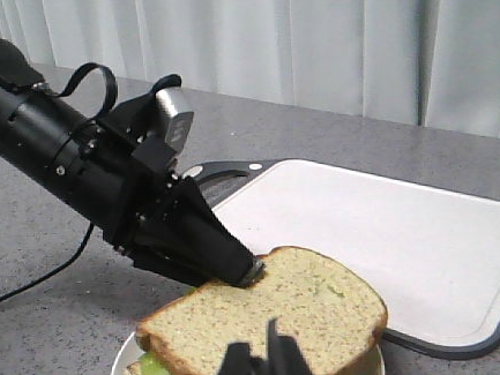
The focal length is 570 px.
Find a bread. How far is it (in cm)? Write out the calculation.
Position in the image: (323, 305)
Opposite edges: (137, 325), (385, 318)
Apparent span = √((385 − 137)² + (325 − 318)²) = 248 px
Actual span ≈ 15.7 cm
Depth = focal length × actual span ÷ apparent span = 570 × 15.7 ÷ 248 = 36.1 cm
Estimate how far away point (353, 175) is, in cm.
65.6
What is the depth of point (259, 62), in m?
0.893
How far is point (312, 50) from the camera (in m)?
0.824
